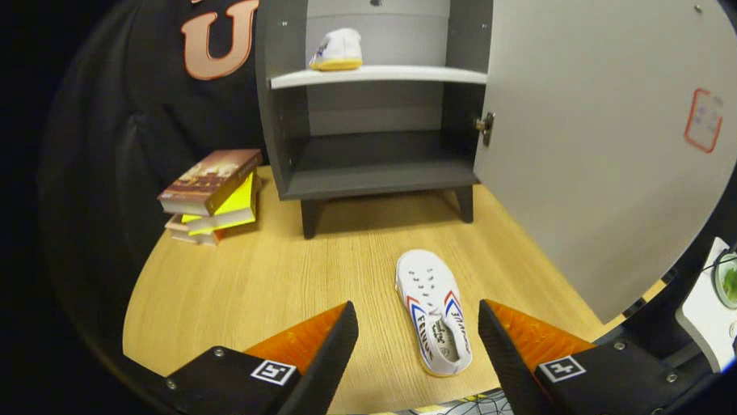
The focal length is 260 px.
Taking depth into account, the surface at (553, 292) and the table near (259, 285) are 50.8 cm apart.
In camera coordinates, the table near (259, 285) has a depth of 41.1 cm.
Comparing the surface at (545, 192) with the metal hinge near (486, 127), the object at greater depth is the metal hinge near (486, 127).
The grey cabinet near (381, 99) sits 60.3 cm from the camera.
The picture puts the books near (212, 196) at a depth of 47.2 cm.
